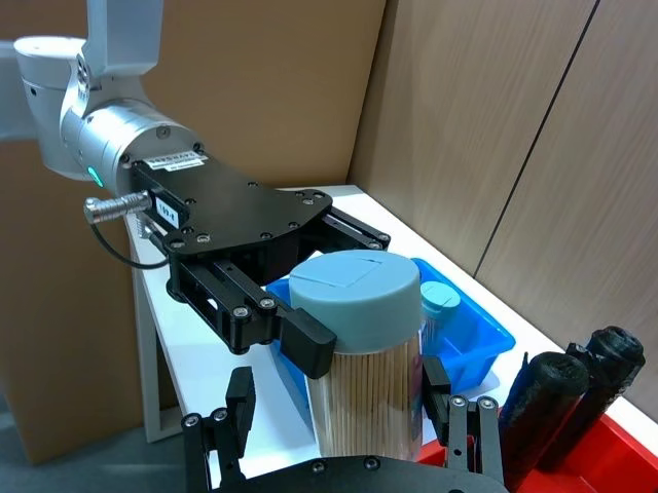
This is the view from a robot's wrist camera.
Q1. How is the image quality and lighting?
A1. Fairly sharp and well lit

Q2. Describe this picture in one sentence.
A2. A white robot arm with a black gripper reaches over a white table to a clear container of thin wooden sticks with a light blue lid, with a blue bin behind it and a red bin holding dark objects to the right.

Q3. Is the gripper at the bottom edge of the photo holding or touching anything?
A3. A clear container of thin wooden sticks is between its fingers, though it's hard to tell whether both are touching it.

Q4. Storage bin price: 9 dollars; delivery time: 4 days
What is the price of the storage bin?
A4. The storage bin costs 9 dollars.

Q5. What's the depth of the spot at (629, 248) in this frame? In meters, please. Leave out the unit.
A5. 0.483

